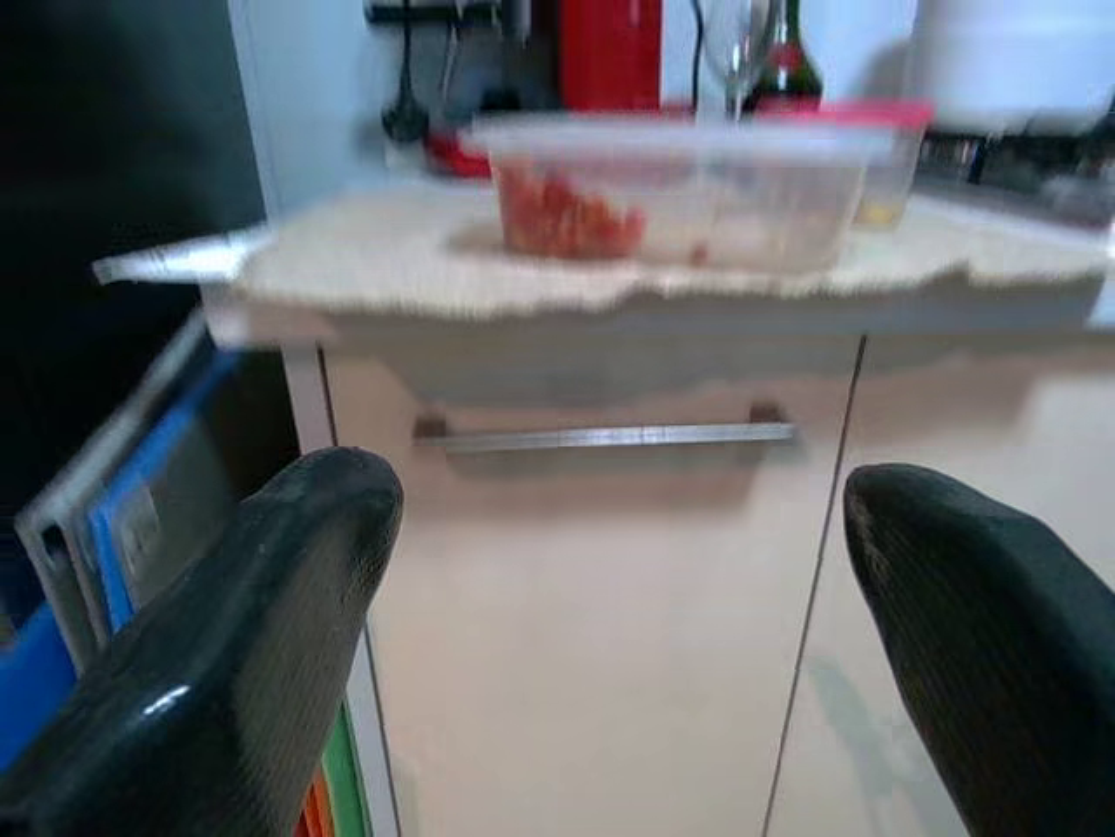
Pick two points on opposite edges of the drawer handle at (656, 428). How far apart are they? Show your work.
Actual span ≈ 20.9 cm
Edges: (413, 435), (791, 425)
Span in the image = √((791 - 413)² + (435 - 425)²) = 378 px
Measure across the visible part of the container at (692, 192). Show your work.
Actual span ≈ 16.1 cm
Edges: (495, 182), (858, 202)
Span in the image = √((858 - 495)² + (202 - 182)²) = 364 px
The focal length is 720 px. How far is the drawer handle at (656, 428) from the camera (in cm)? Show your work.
Depth = focal length · actual span / span in the image = 720 · 20.9 / 378 = 39.8 cm
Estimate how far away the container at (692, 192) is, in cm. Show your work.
Depth = focal length · actual span / span in the image = 720 · 16.1 / 364 = 31.8 cm
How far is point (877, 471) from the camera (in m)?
0.097
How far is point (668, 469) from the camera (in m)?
0.416
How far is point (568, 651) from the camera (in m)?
0.477
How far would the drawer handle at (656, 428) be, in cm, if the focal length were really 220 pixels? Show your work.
Depth = focal length · actual span / span in the image = 220 · 20.9 / 378 = 12.2 cm
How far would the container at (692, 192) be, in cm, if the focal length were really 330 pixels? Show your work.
Depth = focal length · actual span / span in the image = 330 · 16.1 / 364 = 14.6 cm
